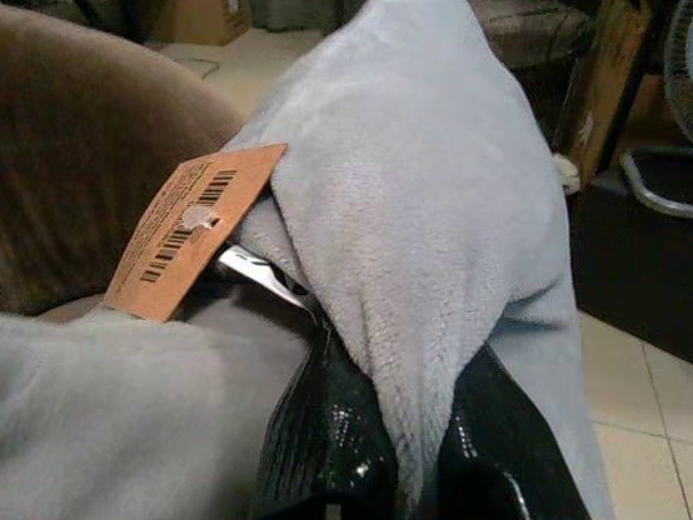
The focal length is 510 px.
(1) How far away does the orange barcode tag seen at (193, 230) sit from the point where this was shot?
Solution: 0.122m.
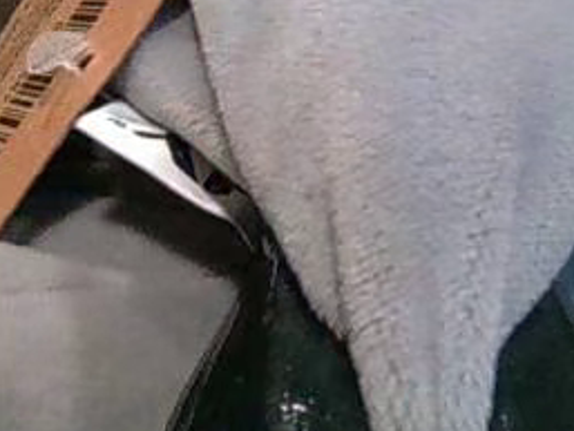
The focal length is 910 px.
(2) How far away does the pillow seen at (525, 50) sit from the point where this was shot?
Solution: 0.082m.
